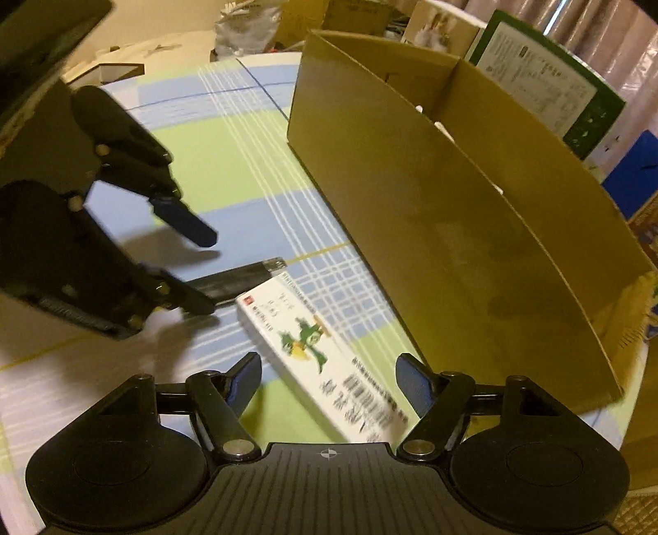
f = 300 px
The camera is separated from the spot at pixel (259, 205) by 254 mm.
In camera coordinates, the spot at pixel (468, 310) has a depth of 163 mm.
Of the spot at pixel (341, 408) and the spot at pixel (311, 117), the shallower in depth is the spot at pixel (341, 408).
Between the spot at pixel (304, 145) and the spot at pixel (257, 29), the one that comes first in depth is the spot at pixel (304, 145).
The actual distance between the spot at pixel (257, 29) and the spot at pixel (468, 310) is close to 1243 mm.
Seen from the camera, the spot at pixel (298, 205) lies at a depth of 265 mm.
